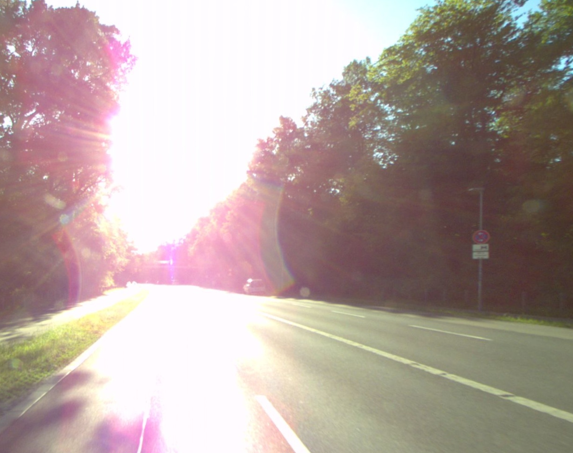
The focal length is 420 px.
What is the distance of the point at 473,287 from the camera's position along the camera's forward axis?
2441cm

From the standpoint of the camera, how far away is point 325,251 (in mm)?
43838

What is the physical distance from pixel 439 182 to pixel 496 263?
7.93 meters

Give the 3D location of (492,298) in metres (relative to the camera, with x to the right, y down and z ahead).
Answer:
(8.99, 3.51, 22.46)

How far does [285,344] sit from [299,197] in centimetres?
3673

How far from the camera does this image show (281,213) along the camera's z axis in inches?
1865

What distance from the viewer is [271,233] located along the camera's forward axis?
5445cm

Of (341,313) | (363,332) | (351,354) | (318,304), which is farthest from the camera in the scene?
(318,304)

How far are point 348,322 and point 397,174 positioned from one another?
14710mm

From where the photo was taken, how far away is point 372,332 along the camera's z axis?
13.3 m

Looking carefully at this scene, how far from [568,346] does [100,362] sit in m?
10.3

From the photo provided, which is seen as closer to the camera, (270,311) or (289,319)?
(289,319)

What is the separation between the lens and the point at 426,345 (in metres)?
11.0

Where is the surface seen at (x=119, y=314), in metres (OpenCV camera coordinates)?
(-8.18, 4.23, 19.09)

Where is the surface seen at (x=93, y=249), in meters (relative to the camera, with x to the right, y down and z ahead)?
(-19.30, 2.10, 39.00)

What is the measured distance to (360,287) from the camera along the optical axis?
36.5 meters

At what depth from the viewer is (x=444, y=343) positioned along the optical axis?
1134cm

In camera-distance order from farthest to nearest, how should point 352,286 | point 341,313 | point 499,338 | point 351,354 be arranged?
point 352,286
point 341,313
point 499,338
point 351,354

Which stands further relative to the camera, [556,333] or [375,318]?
[375,318]

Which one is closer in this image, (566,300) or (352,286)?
(566,300)

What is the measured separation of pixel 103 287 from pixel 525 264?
4491 cm

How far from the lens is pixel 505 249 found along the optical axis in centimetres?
2351

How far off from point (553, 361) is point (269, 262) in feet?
185
